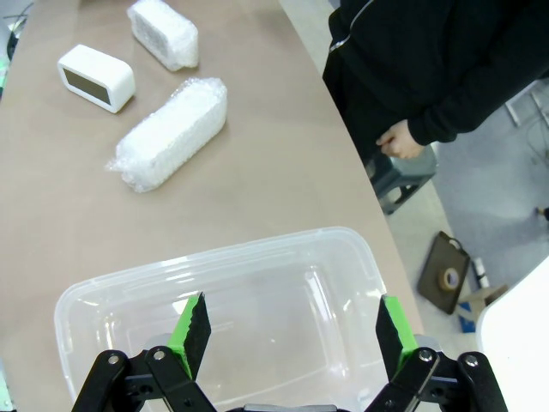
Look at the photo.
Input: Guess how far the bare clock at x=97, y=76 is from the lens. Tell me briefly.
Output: 35.5cm.
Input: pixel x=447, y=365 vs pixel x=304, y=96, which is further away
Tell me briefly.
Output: Pixel x=304, y=96 lies farther out.
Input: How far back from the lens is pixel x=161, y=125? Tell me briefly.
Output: 34.1cm from the camera.
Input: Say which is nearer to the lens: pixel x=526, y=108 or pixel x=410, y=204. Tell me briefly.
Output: It's pixel x=410, y=204.
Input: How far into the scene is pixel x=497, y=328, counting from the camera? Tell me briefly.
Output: The depth is 44.7cm.
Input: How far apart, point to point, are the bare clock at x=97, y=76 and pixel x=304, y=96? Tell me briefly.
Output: I'd say 33.2cm.
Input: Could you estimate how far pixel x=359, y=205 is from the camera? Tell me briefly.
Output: Close to 45.3cm.
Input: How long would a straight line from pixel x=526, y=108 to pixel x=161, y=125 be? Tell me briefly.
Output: Just about 356.8cm.
